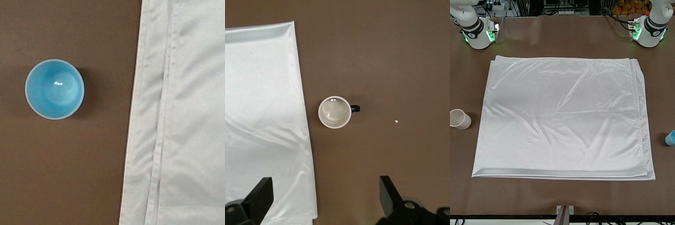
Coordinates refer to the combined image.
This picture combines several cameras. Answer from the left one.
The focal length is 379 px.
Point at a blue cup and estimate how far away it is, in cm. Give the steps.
Location: (55, 90)
Edges: (54, 60), (54, 119)
Size in the image = 119 - 60 = 59 px
Actual size: about 8.4 cm
Distance from the camera = focal length * actual size / size in the image = 379 * 8.4 / 59 = 54.0 cm
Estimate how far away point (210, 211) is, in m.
0.587
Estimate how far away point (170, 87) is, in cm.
55.5
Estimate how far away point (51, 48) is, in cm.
55.7
